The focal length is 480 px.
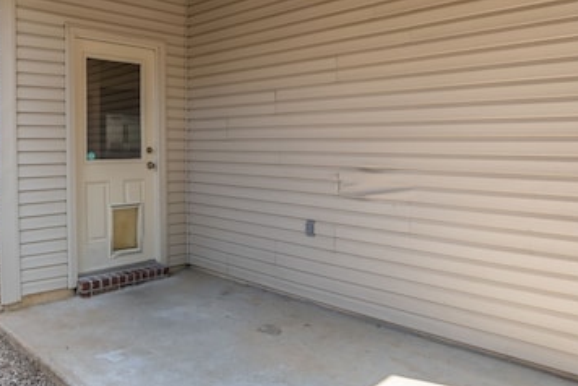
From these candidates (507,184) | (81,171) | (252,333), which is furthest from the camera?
(81,171)

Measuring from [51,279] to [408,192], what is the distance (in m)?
2.94

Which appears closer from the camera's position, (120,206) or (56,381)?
(56,381)

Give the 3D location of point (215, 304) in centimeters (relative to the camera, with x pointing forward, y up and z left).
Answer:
(394, -87, 59)

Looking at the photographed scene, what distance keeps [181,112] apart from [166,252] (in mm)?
1384

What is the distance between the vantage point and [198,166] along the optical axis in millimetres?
4770

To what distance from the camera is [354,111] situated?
350 centimetres

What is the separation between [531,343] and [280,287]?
1.97 meters

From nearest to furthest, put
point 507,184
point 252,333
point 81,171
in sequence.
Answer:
point 507,184 → point 252,333 → point 81,171

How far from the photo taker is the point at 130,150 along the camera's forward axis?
452 cm

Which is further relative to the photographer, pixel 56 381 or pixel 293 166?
pixel 293 166

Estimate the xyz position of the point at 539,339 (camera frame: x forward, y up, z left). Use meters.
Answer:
(2.78, -0.80, -1.39)

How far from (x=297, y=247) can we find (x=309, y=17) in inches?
73.0

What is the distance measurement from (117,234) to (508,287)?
330 cm

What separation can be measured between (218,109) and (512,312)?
9.69 feet

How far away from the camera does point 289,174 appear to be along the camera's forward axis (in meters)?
3.98

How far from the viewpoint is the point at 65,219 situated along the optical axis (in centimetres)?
406

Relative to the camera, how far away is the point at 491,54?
2.80 meters

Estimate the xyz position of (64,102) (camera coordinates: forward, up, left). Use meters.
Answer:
(3.97, 0.76, 1.88)

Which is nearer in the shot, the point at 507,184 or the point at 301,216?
the point at 507,184

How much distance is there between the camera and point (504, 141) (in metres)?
2.81

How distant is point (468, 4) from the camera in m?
2.86

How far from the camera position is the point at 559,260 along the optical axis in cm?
267
